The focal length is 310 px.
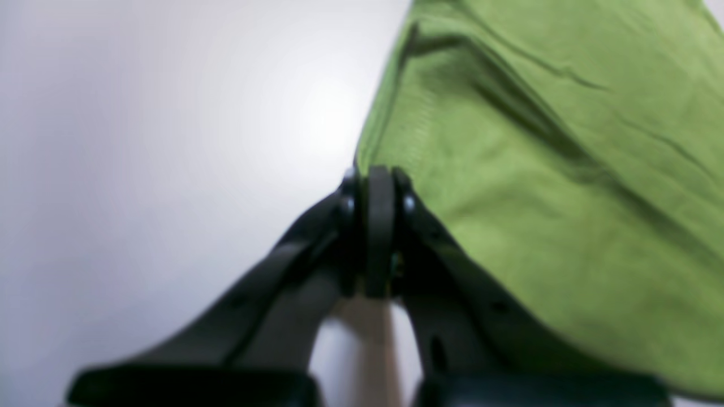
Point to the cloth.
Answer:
(543, 169)

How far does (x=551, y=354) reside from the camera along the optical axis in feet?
0.17

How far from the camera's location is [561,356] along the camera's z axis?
5.1 centimetres

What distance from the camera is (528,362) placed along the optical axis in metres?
0.05
